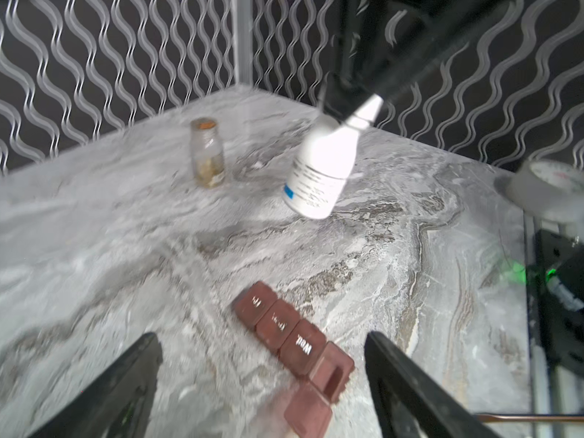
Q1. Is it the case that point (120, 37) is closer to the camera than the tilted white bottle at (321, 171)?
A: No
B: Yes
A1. A

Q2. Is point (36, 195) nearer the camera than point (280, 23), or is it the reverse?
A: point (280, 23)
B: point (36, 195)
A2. B

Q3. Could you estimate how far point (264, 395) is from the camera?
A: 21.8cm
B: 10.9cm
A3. A

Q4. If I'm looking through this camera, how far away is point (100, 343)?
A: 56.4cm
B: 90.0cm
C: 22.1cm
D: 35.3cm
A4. C

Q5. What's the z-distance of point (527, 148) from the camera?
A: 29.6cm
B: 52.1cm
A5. B

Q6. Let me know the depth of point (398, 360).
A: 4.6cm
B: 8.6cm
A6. B

